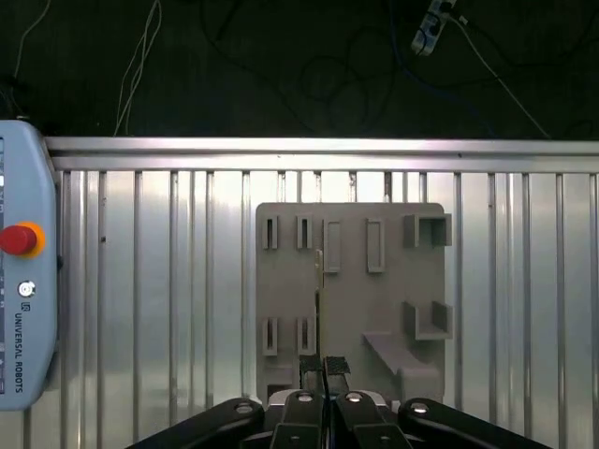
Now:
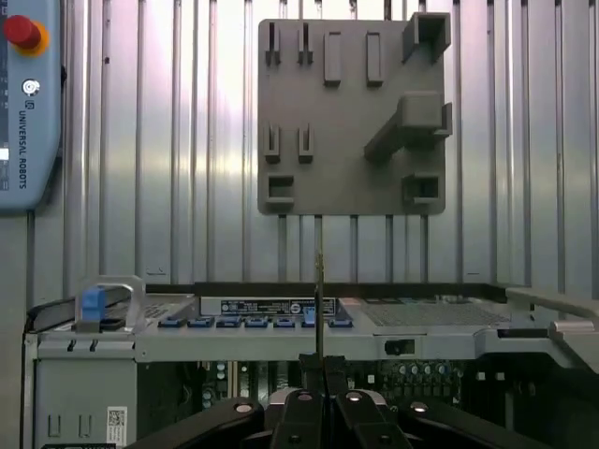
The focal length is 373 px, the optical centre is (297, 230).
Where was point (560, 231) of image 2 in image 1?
[559, 413]
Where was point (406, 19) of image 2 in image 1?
[407, 201]
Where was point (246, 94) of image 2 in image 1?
[244, 277]
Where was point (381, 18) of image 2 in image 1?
[381, 198]
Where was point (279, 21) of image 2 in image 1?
[277, 205]
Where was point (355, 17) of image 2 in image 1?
[354, 196]
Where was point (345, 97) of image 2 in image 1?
[345, 285]
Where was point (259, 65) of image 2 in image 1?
[257, 253]
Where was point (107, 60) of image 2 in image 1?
[103, 239]
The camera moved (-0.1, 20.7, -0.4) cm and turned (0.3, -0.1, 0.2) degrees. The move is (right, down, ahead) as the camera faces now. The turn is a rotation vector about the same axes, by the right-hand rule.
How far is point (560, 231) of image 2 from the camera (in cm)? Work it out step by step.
In image 1: (559, 413)
Lens distortion: small
Without the rotation = (559, 413) rotated by (-0.3, 0.1, -0.2) degrees = (561, 415)
Parallax in y = 415 - 231 = 184 px
Pixels from centre = 415 - 230 = 185 px
Depth = (focal length * move down - pixels from centre * move ahead) / parallax = (373 * 20.7 - 185 * (-0.4)) / 184 = (7721.1 - (-74)) / 184 = 7795.1 / 184 = 42.4 cm
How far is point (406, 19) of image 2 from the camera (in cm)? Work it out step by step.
In image 1: (407, 201)
Lens distortion: small
Without the rotation = (407, 201) rotated by (-0.3, 0.1, -0.2) degrees = (408, 203)
Parallax in y = 203 - 19 = 184 px
Pixels from centre = 203 - 230 = -27 px
Depth = (focal length * move down - pixels from centre * move ahead) / parallax = (373 * 20.7 - (-27) * (-0.4)) / 184 = (7721.1 - 10.8) / 184 = 7710.3 / 184 = 41.9 cm
